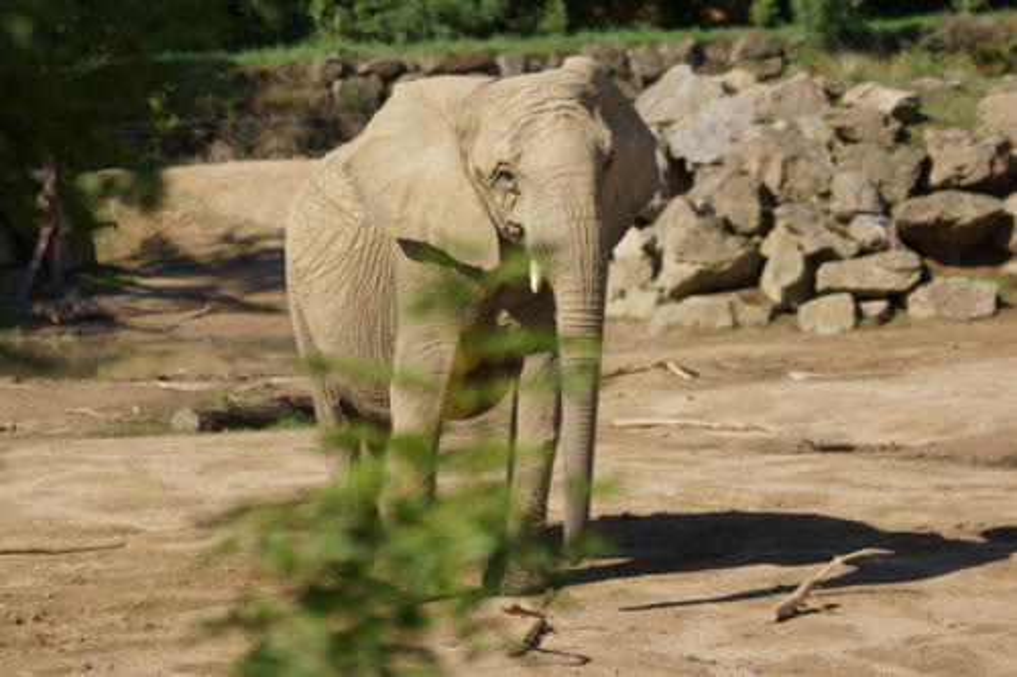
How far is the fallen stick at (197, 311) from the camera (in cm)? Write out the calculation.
Edge pixels: (185, 318), (213, 304)
True span: about 28.2 cm
Apparent span = sqrt((213 - 185)^2 + (318 - 304)^2) = 31 px
Focal length: about 4430 px
Distance = focal length * true span / apparent span = 4430 * 28.2 / 31 = 4029.9 cm
